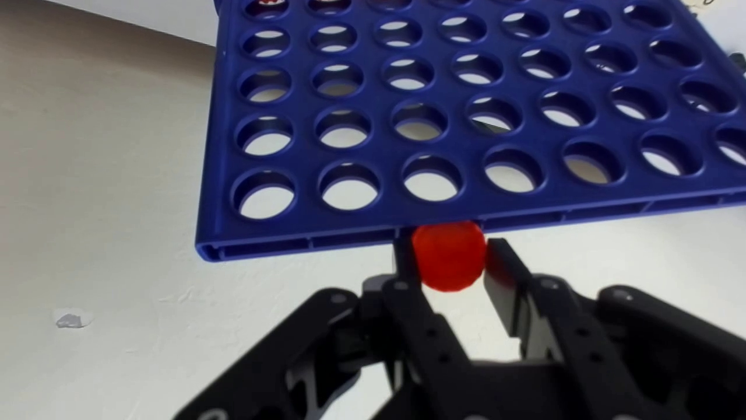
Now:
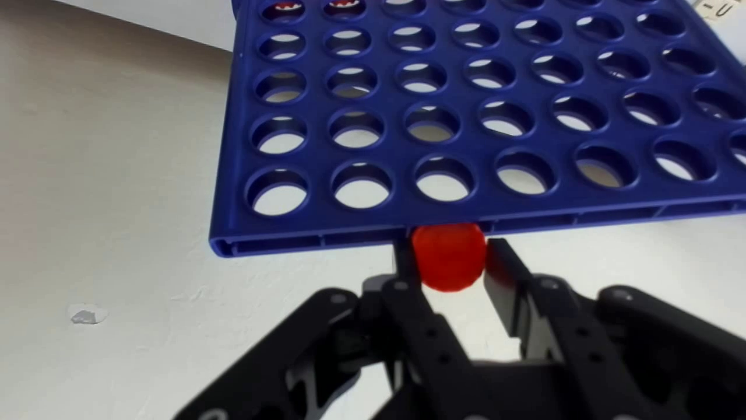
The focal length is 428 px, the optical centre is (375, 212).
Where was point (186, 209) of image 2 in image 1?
[174, 209]
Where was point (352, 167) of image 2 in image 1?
[340, 167]
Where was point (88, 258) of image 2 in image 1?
[74, 261]
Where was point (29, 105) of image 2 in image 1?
[8, 105]
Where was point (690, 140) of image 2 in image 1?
[677, 135]
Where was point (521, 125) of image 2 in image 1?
[510, 121]
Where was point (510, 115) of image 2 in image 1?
[498, 111]
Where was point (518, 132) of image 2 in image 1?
[507, 128]
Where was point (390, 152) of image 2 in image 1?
[378, 151]
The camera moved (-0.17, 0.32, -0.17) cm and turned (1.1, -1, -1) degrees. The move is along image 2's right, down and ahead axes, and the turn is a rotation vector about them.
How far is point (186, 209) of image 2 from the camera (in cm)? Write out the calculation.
Match in image 1: (174, 209)
Lens distortion: small
Corrected for the turn = (174, 209) rotated by (-1.1, 1, 1) degrees = (183, 214)
Disparity in y = 214 − 209 = 5 px, too small to triangulate
Estimated depth ≈ 33.2 cm
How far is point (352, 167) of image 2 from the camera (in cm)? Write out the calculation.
Match in image 1: (340, 167)
Lens distortion: small
Corrected for the turn = (340, 167) rotated by (-1.1, 1, 1) degrees = (348, 175)
Disparity in y = 175 − 167 = 8 px, too small to triangulate
Estimated depth ≈ 17.6 cm
